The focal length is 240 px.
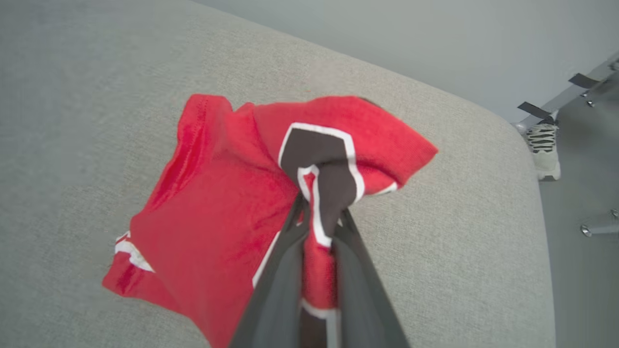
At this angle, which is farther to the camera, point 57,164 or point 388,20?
point 388,20

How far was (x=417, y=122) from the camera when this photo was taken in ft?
1.036

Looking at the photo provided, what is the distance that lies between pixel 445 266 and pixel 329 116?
9.06 inches

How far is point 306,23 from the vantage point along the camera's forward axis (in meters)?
0.527

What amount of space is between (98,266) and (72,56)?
25.5cm

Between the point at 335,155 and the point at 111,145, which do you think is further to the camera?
the point at 111,145

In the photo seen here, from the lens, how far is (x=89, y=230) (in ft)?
0.664

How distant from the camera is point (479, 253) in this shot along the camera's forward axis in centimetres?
25.3

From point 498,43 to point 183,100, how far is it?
532 millimetres

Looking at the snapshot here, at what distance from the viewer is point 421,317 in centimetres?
21.7

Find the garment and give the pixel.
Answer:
[218,207]

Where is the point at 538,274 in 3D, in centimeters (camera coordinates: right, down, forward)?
(25.7, 11.3, 25.9)

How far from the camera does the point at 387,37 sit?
488 mm

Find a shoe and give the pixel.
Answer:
(544,144)

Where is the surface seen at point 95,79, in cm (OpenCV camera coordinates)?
(-24.2, -10.7, 26.1)

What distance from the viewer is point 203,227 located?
5.36 inches

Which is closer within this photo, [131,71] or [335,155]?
[335,155]

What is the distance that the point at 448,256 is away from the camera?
9.64 inches

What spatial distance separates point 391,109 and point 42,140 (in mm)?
389
